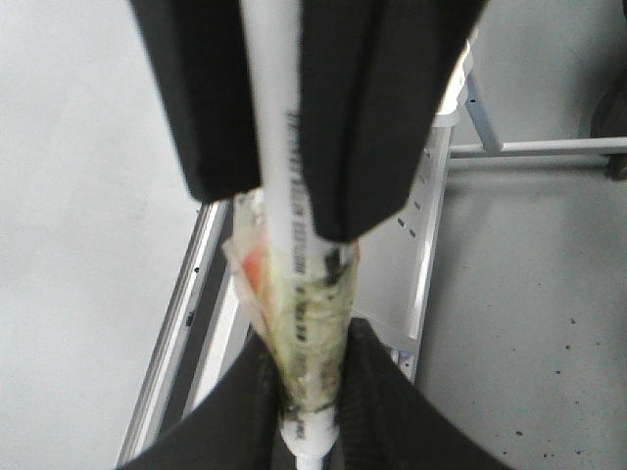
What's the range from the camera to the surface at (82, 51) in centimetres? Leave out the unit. 23.4
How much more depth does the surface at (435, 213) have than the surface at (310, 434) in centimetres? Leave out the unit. 58.7
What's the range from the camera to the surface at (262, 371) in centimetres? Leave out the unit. 8.5
